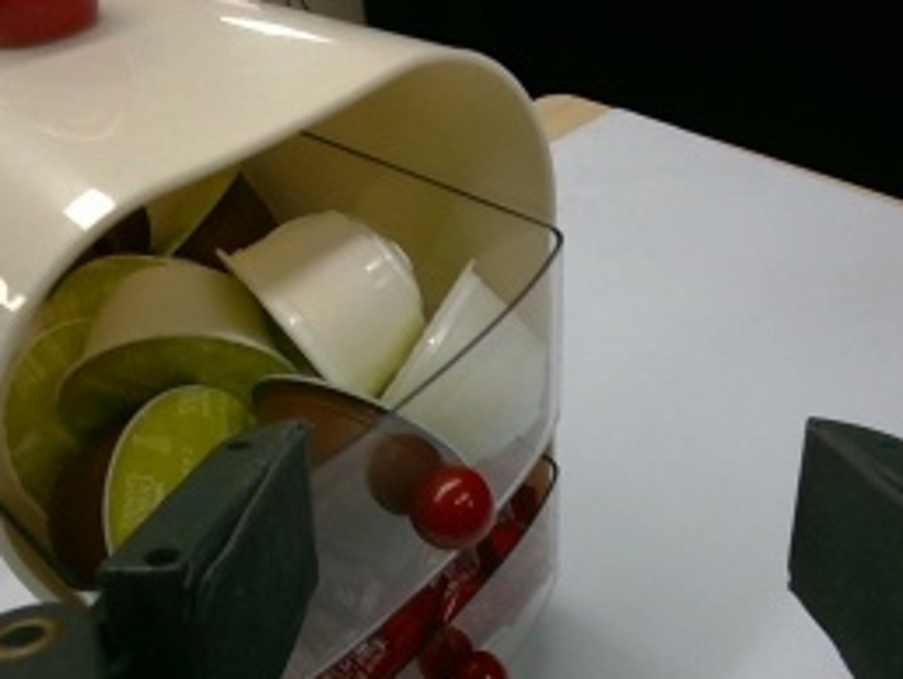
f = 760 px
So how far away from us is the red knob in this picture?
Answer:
The red knob is at a depth of 148 mm.
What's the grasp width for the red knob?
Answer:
In reality, the red knob is 17 mm wide.
